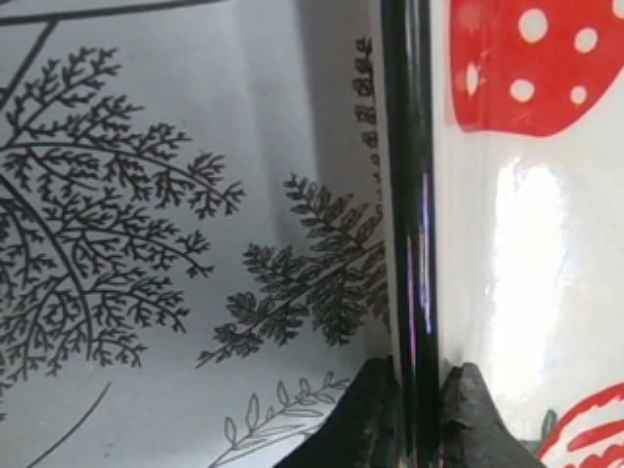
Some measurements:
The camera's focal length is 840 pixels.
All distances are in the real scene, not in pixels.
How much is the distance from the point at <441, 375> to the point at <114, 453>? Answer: Just about 5.8 centimeters.
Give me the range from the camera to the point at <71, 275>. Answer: I'd say 10.9 centimeters.
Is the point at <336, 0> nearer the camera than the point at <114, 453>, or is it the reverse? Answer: The point at <336, 0> is nearer the lens.
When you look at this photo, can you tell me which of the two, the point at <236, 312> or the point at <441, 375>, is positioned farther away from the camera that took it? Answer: The point at <441, 375> sits farther back.
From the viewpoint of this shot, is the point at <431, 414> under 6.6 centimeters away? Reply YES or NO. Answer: NO.
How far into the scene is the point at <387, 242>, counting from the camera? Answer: I'd estimate 12.9 centimeters.
